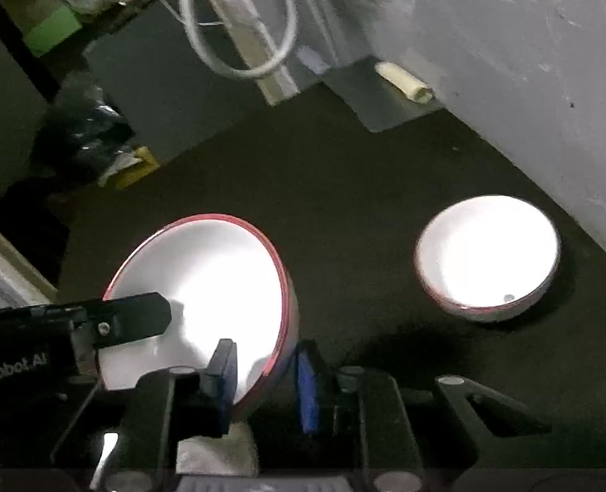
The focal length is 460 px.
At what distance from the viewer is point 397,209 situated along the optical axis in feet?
1.182

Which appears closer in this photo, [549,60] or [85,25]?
[549,60]

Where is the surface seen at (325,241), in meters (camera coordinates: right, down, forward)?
(0.018, -0.004, 0.370)

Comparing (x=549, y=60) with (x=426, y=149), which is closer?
(x=549, y=60)

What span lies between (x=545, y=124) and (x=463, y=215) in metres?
0.085

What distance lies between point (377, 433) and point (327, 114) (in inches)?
18.45

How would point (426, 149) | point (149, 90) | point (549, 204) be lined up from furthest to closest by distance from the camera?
point (149, 90) > point (426, 149) > point (549, 204)

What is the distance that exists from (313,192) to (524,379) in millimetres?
256

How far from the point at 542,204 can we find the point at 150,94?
1.060 m

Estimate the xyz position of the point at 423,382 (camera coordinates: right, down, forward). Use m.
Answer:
(0.071, 0.079, 0.254)

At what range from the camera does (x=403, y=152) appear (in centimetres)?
40.6

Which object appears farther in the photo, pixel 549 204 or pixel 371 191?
pixel 371 191

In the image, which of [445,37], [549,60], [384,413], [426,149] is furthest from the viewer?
[426,149]

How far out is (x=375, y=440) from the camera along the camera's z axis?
70mm

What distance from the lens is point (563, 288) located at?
0.252m

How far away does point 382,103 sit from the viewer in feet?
1.541

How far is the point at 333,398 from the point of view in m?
0.096

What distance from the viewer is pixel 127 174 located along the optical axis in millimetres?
1685

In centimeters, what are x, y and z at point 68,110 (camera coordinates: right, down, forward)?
(-93.1, -54.4, 161.1)

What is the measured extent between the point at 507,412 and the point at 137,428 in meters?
0.066

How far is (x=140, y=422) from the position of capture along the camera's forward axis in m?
0.071

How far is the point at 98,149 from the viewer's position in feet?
5.307

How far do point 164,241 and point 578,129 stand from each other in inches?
9.33
